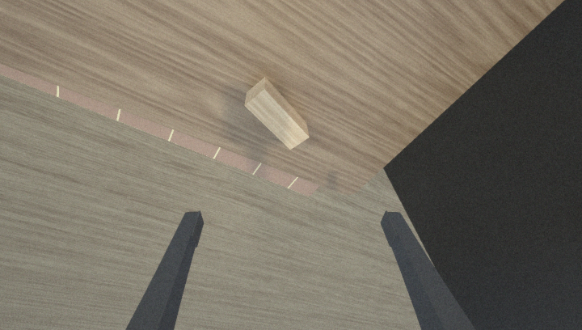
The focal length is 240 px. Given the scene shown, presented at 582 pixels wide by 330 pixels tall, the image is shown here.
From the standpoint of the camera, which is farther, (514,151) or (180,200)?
(180,200)

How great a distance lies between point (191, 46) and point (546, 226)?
45.0cm

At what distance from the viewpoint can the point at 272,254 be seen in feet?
6.243

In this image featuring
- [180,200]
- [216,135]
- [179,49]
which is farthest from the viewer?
[180,200]

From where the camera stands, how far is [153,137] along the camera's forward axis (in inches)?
44.33

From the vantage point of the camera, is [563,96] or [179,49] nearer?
[179,49]

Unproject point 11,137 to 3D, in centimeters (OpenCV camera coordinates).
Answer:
(-129.4, -12.8, 107.0)

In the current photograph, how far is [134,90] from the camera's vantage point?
0.695 feet

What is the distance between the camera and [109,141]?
112.1cm

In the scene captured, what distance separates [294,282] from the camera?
2.260m

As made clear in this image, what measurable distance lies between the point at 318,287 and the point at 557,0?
8.270ft

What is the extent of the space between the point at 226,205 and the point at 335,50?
139.4 centimetres

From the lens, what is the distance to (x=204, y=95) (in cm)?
22.0

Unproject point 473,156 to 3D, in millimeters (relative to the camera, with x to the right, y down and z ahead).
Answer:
(304, -15, 423)

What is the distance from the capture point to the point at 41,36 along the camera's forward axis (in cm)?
17.8

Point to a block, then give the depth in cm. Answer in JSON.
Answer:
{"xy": [276, 113], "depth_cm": 20.9}

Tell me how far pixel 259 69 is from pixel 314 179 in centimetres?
14.8

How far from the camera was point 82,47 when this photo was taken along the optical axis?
7.30 inches
